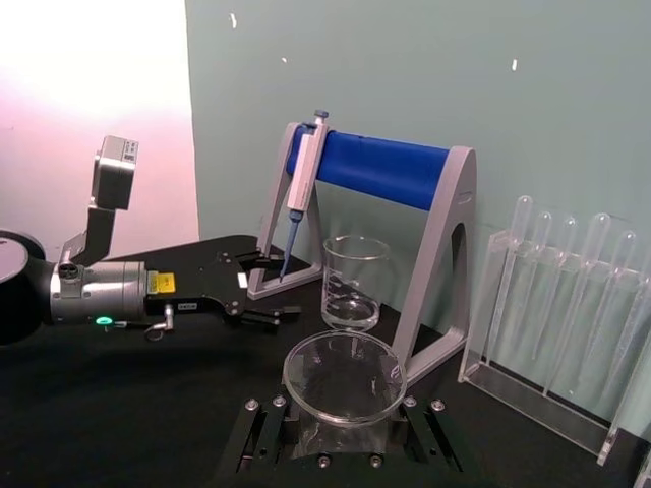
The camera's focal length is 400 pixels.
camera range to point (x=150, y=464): 35.6 centimetres
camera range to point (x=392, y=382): 16.3 centimetres
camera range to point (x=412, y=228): 59.7 centimetres
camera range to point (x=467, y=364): 48.0 centimetres
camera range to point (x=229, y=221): 102.2 centimetres
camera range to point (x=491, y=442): 39.9 centimetres
